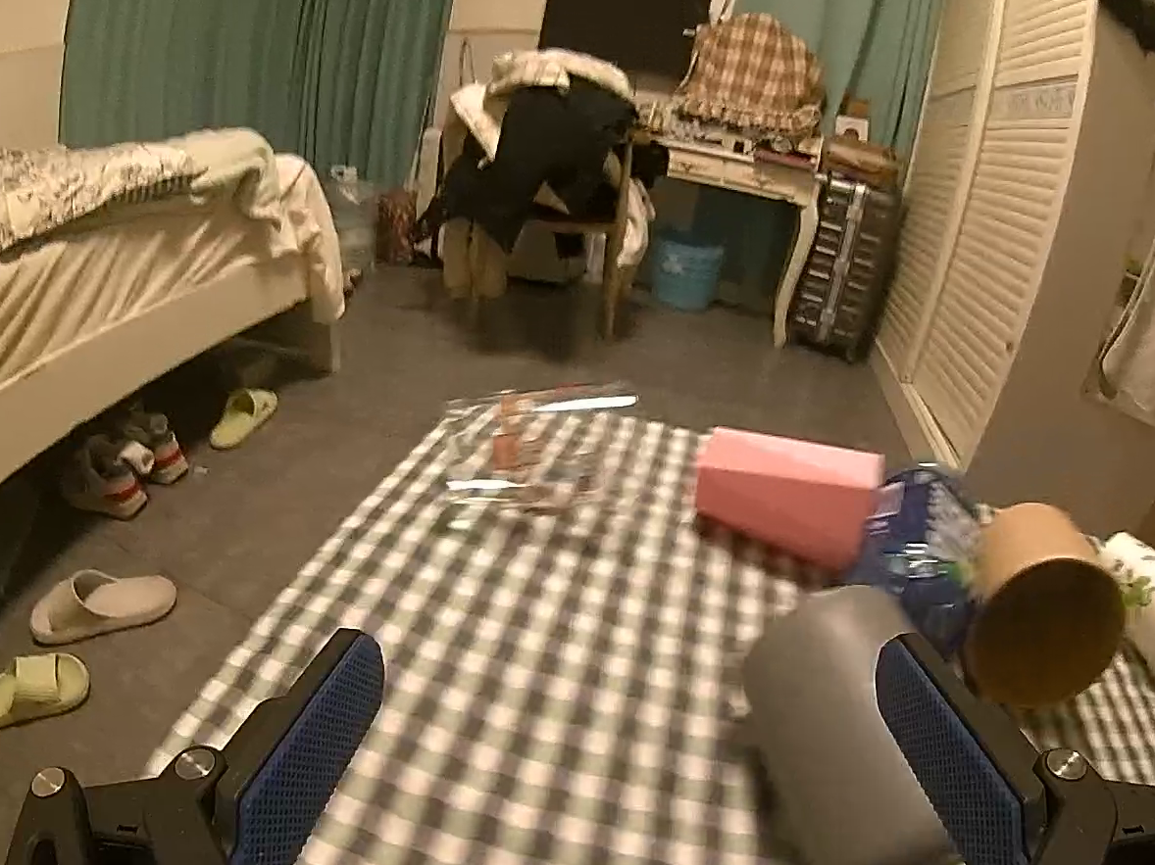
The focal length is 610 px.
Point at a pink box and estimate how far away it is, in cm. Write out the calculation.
Location: (788, 495)
Edge pixels: (776, 547), (795, 439)
Apparent size = √((795 - 776)² + (547 - 439)²) = 110 px
True size ≈ 5.9 cm
Depth = focal length × true size / apparent size = 610 × 5.9 / 110 = 32.7 cm
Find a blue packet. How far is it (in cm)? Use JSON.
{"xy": [930, 549], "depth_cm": 23.4}
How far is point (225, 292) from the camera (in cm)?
102.1
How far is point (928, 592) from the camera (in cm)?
23.5
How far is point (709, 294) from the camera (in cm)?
250.1
